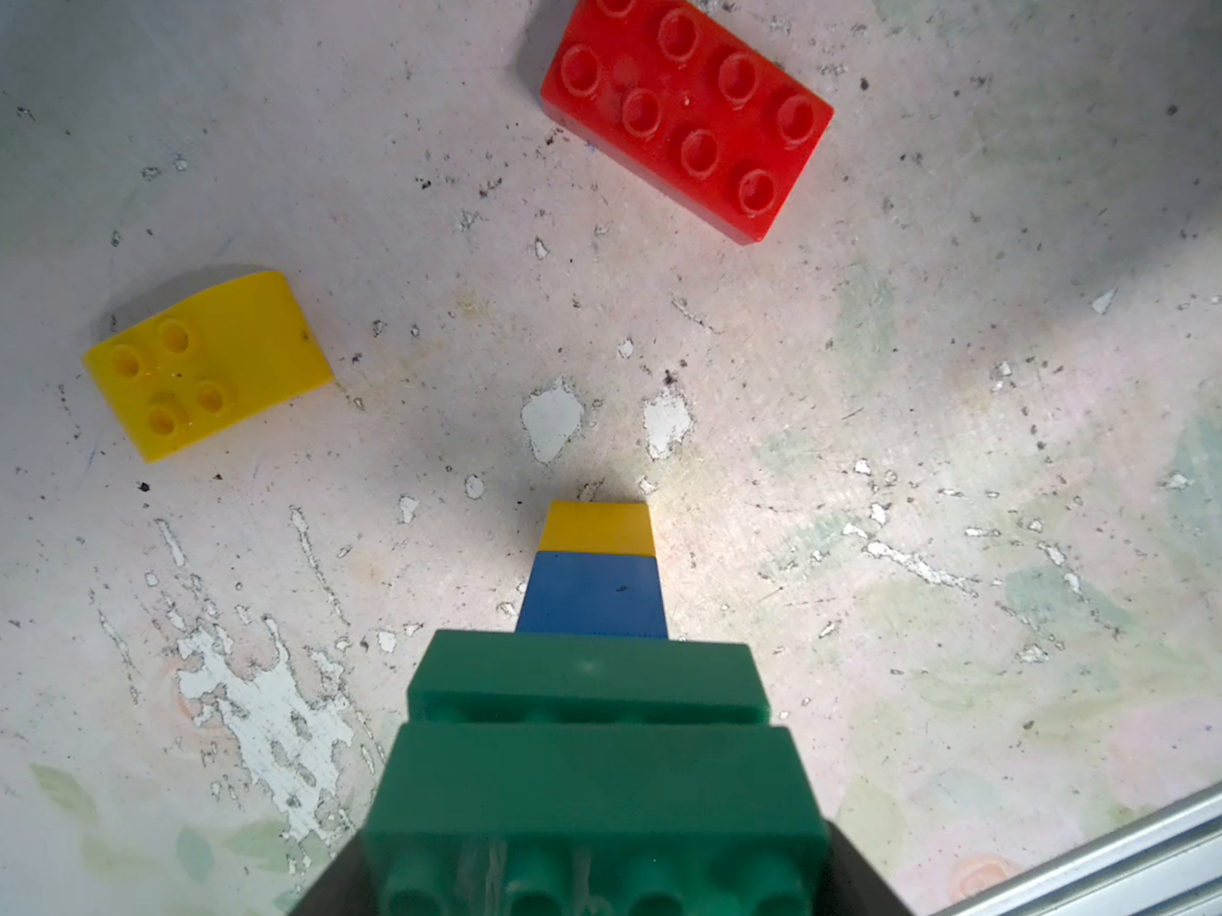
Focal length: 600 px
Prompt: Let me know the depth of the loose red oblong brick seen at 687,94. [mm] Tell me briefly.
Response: Depth: 141mm.

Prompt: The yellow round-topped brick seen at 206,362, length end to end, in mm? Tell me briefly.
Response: Roughly 58mm at its longest.

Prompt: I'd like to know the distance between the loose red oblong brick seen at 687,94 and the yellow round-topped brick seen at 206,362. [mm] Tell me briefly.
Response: Somewhere around 140mm.

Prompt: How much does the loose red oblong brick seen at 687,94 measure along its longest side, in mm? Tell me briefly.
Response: Roughly 63mm.

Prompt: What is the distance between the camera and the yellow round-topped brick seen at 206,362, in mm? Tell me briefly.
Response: Approximately 161mm.

